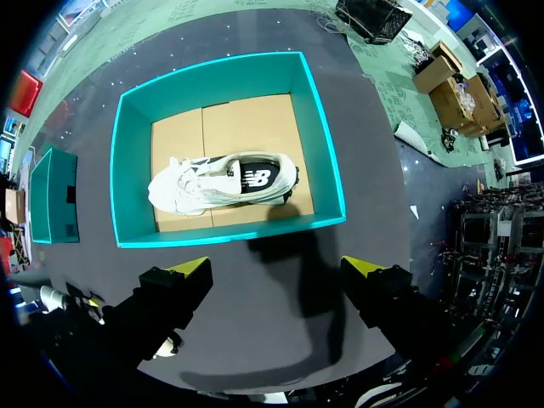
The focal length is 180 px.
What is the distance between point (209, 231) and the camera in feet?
0.941

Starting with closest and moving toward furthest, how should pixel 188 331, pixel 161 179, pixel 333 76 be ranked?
1. pixel 161 179
2. pixel 188 331
3. pixel 333 76

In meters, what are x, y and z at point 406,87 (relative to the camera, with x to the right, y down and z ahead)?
(1.425, -1.182, 1.302)

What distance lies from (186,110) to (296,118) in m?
0.260

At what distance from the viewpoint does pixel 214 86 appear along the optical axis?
0.303 meters

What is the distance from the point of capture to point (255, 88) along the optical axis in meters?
0.343

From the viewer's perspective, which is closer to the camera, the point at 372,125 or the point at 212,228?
the point at 212,228

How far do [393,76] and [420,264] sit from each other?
1.940 metres

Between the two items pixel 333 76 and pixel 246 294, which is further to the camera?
pixel 333 76

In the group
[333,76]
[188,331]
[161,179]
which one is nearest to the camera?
[161,179]

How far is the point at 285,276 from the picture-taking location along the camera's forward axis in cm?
35.9

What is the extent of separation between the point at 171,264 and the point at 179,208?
0.165 meters

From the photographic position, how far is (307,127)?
1.027ft

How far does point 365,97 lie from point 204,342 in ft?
2.630

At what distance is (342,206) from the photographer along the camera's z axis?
0.236 m

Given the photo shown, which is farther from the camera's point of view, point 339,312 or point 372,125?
point 372,125

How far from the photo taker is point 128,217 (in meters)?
0.253

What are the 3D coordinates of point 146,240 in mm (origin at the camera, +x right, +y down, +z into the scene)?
(-211, 73, 232)

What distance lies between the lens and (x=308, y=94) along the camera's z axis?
264 millimetres

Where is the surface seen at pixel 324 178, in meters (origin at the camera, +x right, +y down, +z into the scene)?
(0.077, -0.028, 0.281)

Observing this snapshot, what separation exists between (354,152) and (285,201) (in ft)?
0.677

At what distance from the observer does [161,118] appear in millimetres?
352

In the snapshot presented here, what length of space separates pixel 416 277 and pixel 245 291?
5.769 ft
